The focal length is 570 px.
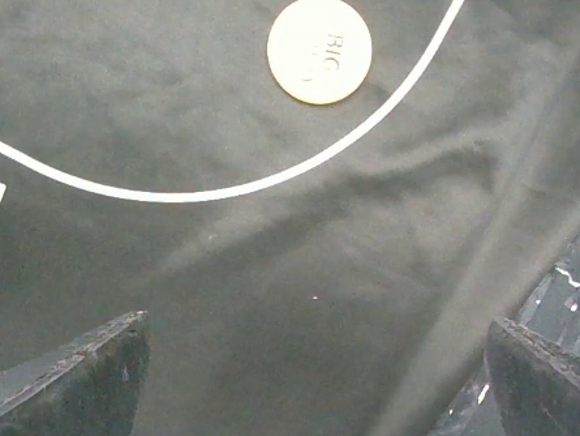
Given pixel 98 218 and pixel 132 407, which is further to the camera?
pixel 98 218

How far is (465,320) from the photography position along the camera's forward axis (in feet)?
0.94

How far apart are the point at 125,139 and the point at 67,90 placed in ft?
0.12

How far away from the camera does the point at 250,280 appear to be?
287 millimetres

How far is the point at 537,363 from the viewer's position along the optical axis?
0.11m

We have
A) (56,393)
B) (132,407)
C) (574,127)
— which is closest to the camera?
(56,393)

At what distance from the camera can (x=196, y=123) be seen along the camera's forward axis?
0.937ft

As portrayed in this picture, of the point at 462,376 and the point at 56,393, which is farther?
the point at 462,376

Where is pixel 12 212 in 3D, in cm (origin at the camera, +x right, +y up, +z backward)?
(-13.7, 0.2, -28.8)

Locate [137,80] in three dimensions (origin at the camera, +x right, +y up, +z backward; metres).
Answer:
(-0.074, 0.067, -0.286)

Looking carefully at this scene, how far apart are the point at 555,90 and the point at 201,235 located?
193 mm

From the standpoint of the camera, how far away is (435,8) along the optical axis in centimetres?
28.1

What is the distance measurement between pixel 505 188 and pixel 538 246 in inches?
1.39

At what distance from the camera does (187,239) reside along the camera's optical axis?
287 mm

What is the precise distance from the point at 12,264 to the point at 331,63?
7.40 inches

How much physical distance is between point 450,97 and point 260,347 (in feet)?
0.52

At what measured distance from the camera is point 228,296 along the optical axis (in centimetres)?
28.7

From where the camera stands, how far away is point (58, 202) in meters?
0.29

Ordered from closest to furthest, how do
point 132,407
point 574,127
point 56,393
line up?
point 56,393 < point 132,407 < point 574,127

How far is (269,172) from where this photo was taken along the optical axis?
28.5 centimetres

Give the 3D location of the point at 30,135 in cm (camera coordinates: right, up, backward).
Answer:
(-12.7, 4.0, -28.7)

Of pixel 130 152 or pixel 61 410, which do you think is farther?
pixel 130 152

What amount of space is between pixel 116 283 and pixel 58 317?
3.5 centimetres
